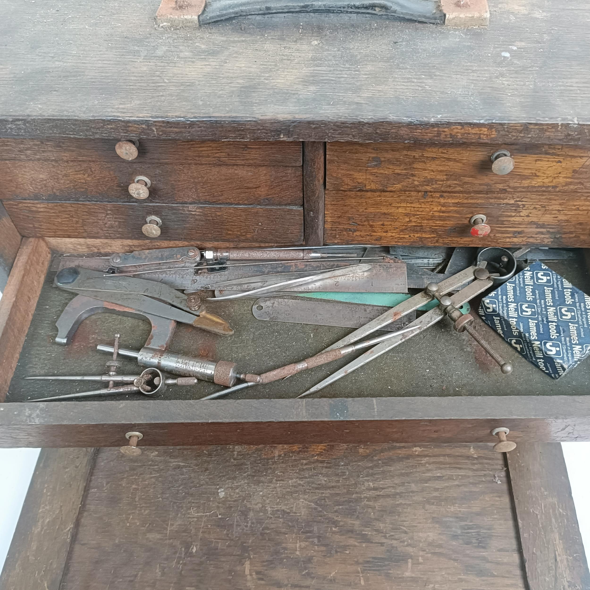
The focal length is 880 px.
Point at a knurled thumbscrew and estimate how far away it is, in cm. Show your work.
Pixel: (471, 331)
Edge pixels: (440, 298), (510, 372)
Size in pixels = sqrt((510 - 440)^2 + (372 - 298)^2) = 102 px
Real size: about 7.1 cm
Distance = focal length * real size / size in pixels = 880 * 7.1 / 102 = 61.3 cm
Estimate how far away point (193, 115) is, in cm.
53.6
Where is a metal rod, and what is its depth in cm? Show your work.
Pixel: (239, 263)
Edge pixels: (103, 275), (383, 256)
Size in pixels = sqrt((383 - 103)^2 + (275 - 256)^2) = 281 px
Real size: about 20.8 cm
Distance = focal length * real size / size in pixels = 880 * 20.8 / 281 = 65.1 cm
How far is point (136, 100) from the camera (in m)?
0.547
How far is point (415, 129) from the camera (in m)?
0.535
